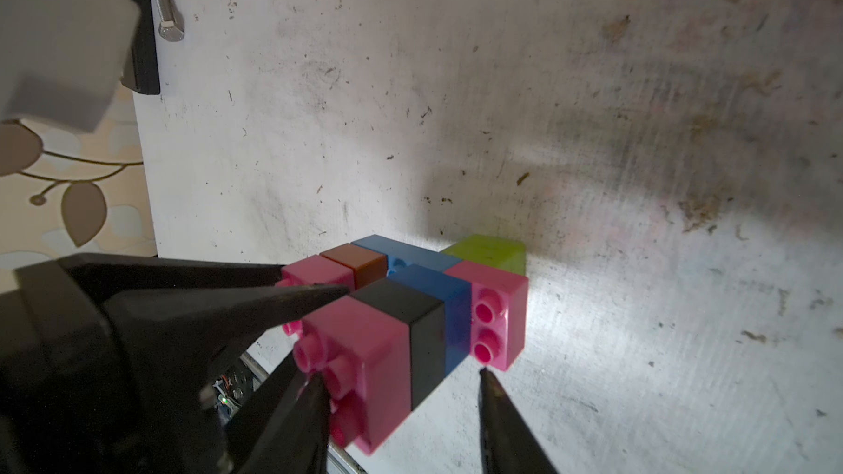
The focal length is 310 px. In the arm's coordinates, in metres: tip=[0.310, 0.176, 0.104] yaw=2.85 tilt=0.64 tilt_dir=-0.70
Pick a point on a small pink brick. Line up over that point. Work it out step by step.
Small pink brick: pixel (501, 313)
Going straight down, the gripper lands at: (415, 383)
Offset right in the image: about 0.013 m
Offset up in the image: about 0.008 m
Image right, in the arm's axes = (cos(yaw), sin(yaw)) = (cos(2.85), sin(2.85)) = (-0.958, 0.287)
Image up, in the arm's axes = (-sin(yaw), cos(yaw)) = (-0.287, -0.958)
Move = offset right * image right + offset up * image up = 0.013 * (-0.958, 0.287) + 0.008 * (-0.287, -0.958) = (-0.015, -0.004) m
Goal = tip + move = (0.310, 0.176) + (-0.015, -0.004) = (0.295, 0.172) m
Length of the move = sqrt((-0.015)^2 + (-0.004)^2) = 0.016 m
Lined up to begin with (within 0.02 m)? 0.016 < 0.02, so yes
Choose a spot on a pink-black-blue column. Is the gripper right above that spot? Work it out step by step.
Pink-black-blue column: pixel (401, 337)
Going straight down, the gripper lands at: (415, 383)
Offset right in the image: about -0.004 m
Offset up in the image: about 0.014 m
Image right, in the arm's axes = (cos(yaw), sin(yaw)) = (cos(2.85), sin(2.85)) = (-0.958, 0.287)
Image up, in the arm's axes = (-sin(yaw), cos(yaw)) = (-0.287, -0.958)
Move = offset right * image right + offset up * image up = -0.004 * (-0.958, 0.287) + 0.014 * (-0.287, -0.958) = (0.000, -0.015) m
Goal = tip + move = (0.310, 0.176) + (0.000, -0.015) = (0.310, 0.161) m
Length of the move = sqrt(0.000^2 + (-0.015)^2) = 0.015 m
Lined up (within 0.02 m)? 0.015 < 0.02, so yes
